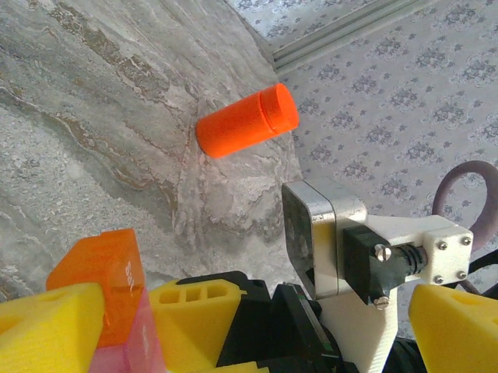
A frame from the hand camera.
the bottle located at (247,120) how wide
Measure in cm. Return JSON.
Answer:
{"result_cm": 5.1}
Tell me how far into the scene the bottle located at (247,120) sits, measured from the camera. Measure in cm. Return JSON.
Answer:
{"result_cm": 32.6}
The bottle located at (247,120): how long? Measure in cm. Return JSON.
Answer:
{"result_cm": 11.9}
